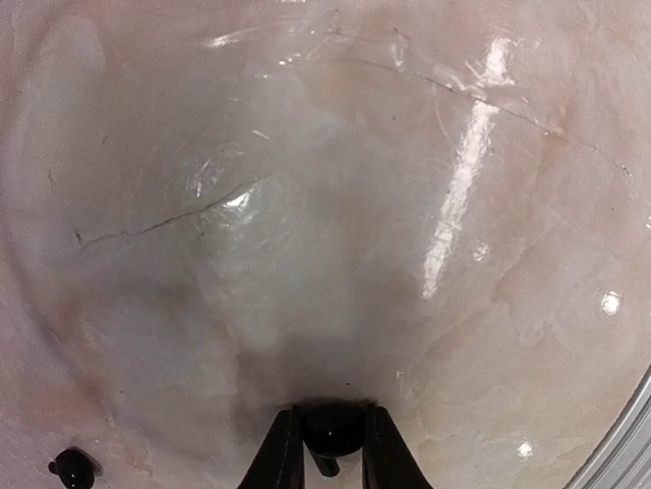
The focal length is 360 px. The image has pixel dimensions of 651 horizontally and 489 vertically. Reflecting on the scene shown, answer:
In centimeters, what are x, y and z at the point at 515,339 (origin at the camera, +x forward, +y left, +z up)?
(8.9, -5.3, -2.6)

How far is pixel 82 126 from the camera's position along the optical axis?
0.241ft

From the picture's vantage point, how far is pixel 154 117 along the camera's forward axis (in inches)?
2.90

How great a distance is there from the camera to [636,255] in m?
0.082

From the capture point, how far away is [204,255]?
8.2cm

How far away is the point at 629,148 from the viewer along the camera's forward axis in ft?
0.243

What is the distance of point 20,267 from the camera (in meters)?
0.083

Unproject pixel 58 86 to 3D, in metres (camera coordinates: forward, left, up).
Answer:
(0.070, 0.071, 0.042)

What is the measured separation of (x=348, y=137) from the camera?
75 mm

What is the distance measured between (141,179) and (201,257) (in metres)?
0.024

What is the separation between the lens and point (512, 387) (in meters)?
0.093

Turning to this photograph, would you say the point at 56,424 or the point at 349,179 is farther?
the point at 56,424

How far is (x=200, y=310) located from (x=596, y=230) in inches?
4.28

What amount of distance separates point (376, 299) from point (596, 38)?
9.4cm

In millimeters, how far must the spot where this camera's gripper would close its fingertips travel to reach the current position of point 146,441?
65

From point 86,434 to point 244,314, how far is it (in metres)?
0.089

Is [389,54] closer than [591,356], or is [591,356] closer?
[389,54]

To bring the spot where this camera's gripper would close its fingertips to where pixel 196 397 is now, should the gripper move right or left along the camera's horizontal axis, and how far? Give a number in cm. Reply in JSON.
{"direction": "left", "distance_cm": 3.9}

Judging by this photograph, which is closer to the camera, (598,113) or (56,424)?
(598,113)

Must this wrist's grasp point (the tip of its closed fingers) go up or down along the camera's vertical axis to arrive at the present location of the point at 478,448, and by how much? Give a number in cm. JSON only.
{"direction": "down", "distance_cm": 1.8}

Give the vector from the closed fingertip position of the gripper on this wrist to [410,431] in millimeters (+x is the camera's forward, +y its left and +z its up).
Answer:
(3, -24, -5)

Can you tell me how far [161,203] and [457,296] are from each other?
2.97 inches

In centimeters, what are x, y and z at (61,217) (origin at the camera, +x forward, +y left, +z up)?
(8.0, 7.2, 0.8)

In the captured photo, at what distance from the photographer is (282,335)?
88 mm

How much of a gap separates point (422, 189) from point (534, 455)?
0.110m
